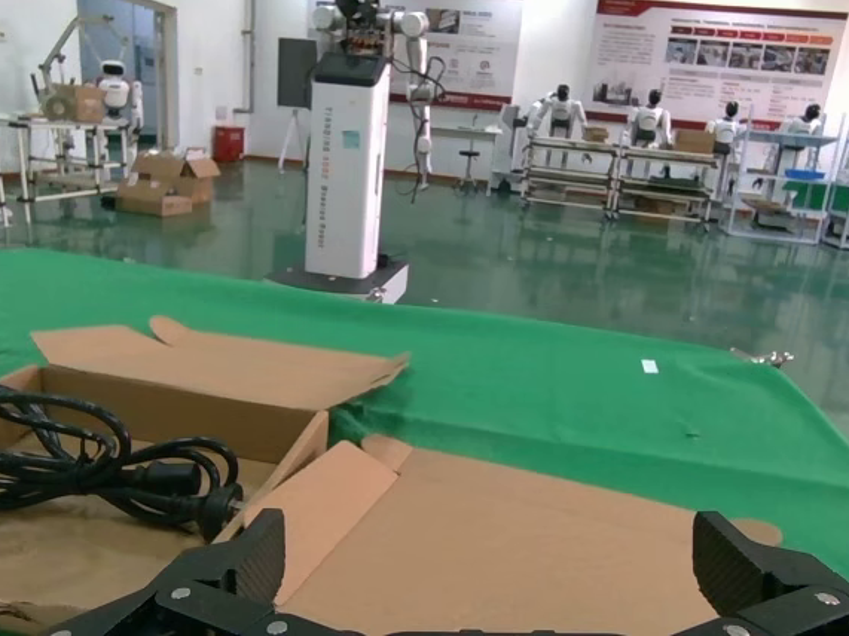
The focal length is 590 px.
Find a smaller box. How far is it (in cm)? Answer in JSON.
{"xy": [690, 141], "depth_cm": 569.4}
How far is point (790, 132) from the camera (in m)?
5.47
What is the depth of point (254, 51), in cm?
689.8
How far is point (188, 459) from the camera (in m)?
0.41
